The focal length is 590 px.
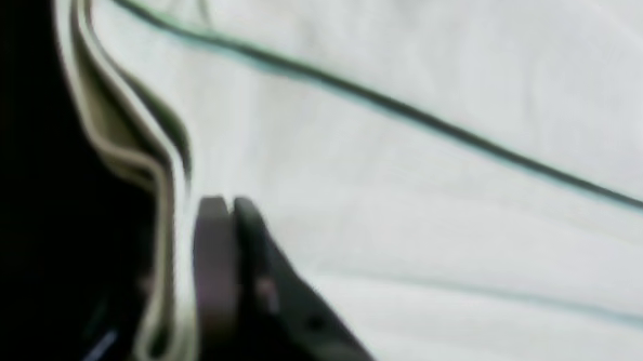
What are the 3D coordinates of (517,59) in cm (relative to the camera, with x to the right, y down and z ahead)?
(4.2, -2.6, 15.0)

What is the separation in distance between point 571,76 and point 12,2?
0.12m

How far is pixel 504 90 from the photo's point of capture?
0.492 ft

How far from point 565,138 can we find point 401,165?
0.04 meters

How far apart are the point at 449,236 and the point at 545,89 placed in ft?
0.13

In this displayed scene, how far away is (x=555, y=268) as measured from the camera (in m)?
0.16

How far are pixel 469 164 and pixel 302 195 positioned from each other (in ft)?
0.14

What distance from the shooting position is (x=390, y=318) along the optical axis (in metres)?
0.14

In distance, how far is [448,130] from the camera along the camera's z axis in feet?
0.48

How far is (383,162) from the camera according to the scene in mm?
139

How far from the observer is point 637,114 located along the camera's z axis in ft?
0.54

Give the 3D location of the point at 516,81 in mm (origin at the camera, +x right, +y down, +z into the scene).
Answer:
(43, -21, 151)

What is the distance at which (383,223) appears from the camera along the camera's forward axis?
0.14 m

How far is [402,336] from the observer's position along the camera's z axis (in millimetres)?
146

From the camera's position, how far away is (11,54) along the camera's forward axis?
111mm

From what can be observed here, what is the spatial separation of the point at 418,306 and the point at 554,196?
0.143 ft

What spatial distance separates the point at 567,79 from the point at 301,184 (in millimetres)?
68

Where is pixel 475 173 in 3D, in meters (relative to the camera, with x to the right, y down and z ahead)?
(0.035, -0.001, 0.150)
